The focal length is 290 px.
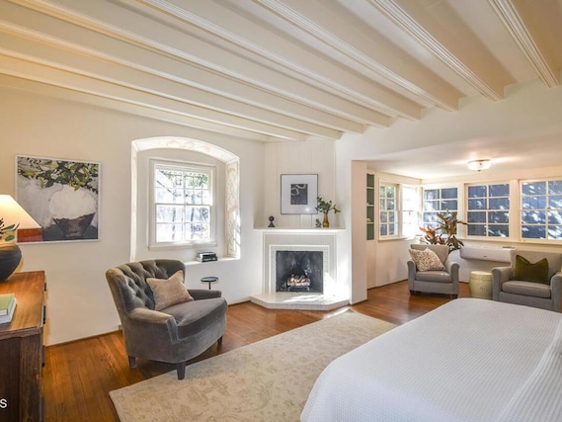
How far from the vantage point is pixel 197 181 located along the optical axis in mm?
4463

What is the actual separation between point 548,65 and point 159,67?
316cm

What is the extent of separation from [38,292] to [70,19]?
182 cm

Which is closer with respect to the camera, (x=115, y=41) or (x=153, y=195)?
(x=115, y=41)

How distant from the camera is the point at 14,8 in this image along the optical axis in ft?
5.94

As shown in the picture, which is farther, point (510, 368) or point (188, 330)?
point (188, 330)

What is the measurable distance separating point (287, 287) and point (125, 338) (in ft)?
8.79

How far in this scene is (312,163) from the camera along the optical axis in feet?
15.6

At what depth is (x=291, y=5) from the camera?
165 cm

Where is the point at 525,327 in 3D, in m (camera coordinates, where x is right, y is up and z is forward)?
(1.67, -0.80, 1.96)

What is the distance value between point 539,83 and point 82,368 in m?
5.04

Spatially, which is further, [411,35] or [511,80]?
[511,80]

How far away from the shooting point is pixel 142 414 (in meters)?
1.97

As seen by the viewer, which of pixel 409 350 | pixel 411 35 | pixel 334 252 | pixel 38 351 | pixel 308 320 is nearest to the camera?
pixel 38 351

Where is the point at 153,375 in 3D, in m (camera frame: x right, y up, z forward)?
(-1.11, -1.43, 2.50)

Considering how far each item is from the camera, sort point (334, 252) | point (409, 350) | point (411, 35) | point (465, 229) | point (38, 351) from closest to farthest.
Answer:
point (38, 351), point (409, 350), point (411, 35), point (334, 252), point (465, 229)

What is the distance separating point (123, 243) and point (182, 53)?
2.31 meters

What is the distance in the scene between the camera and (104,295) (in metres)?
3.26

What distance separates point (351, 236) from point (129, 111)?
3.44 meters

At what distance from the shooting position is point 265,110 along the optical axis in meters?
3.48

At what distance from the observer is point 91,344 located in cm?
305

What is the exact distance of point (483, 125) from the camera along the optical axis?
311 centimetres

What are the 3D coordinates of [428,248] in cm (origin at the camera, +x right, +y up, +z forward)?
(274, -70, 535)
